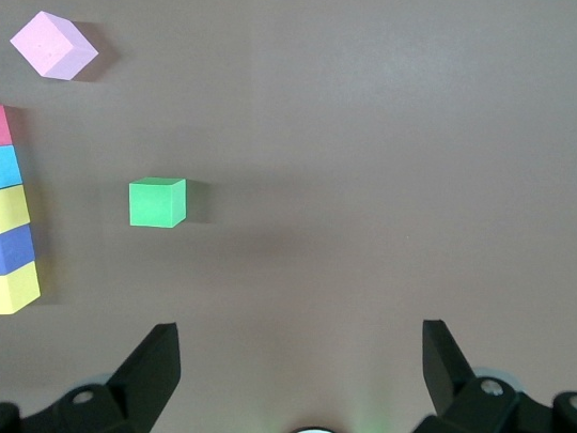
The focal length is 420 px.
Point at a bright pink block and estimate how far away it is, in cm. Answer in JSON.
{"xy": [49, 42], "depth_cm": 53.7}
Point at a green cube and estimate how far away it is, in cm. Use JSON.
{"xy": [156, 198], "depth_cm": 57.3}
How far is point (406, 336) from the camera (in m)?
0.675
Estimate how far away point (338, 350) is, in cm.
67.8
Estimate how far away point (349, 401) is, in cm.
69.4
